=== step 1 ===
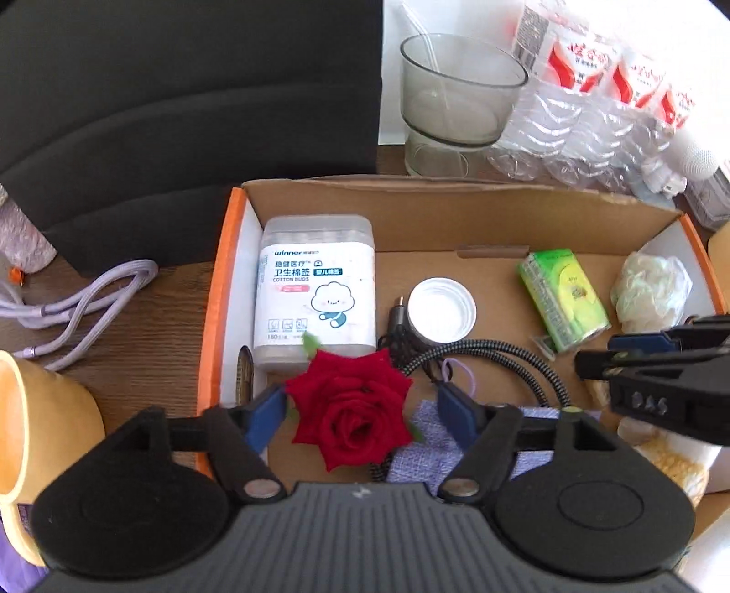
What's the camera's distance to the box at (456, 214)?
Roughly 19.6cm.
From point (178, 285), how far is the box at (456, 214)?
They're about 19.6cm apart.
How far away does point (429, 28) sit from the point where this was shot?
It's about 18.4cm away.
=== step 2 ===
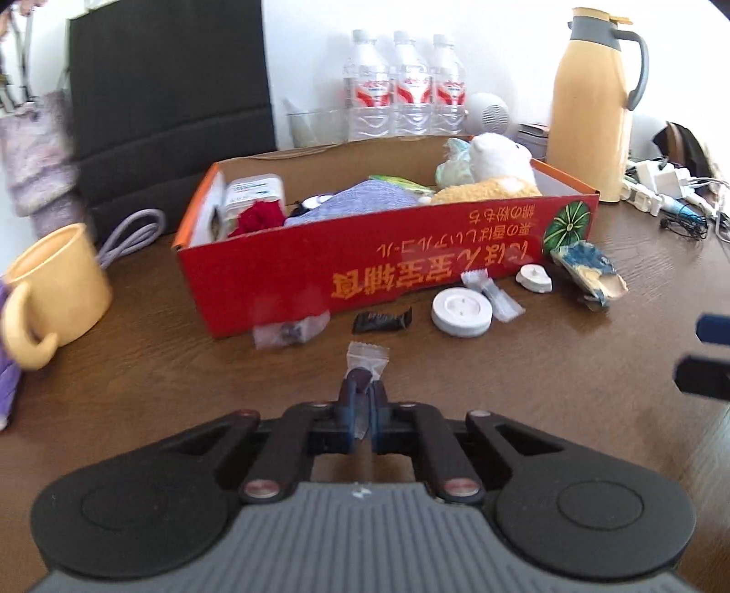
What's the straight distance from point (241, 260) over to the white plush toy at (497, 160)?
Roughly 22.7cm in a straight line.
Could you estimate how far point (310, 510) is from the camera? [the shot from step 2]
Roughly 5.3cm.
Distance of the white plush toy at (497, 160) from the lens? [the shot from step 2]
It's roughly 26.4cm from the lens.
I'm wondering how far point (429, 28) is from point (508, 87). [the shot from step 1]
~8.5cm
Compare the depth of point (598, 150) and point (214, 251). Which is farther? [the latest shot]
My answer is point (598, 150).
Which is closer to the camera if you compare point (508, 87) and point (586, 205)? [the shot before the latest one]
Should be point (508, 87).
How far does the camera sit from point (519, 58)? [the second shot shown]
Its depth is about 46.2cm.
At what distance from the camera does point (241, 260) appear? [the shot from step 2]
Somewhere near 18.5cm.
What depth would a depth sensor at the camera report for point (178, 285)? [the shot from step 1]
Point (178, 285) sits about 22.1cm away.
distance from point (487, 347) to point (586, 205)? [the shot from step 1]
About 12.0cm.
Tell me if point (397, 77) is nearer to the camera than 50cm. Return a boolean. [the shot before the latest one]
True
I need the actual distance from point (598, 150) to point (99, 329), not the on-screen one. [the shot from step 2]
~64.0cm
